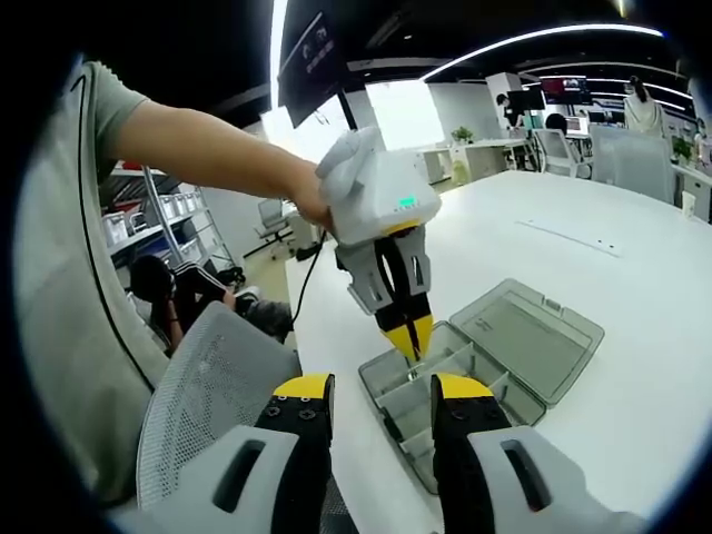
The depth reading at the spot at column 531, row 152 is 292.3 cm.
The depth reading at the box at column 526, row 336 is 23.3 cm.
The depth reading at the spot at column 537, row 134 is 155.9 cm.
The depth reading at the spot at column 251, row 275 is 320.3 cm.
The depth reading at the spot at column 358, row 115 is 397.2 cm.
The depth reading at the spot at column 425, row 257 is 21.2 cm.
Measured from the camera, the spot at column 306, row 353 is 35.5 cm away.
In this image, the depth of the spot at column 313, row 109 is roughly 79.2 cm.
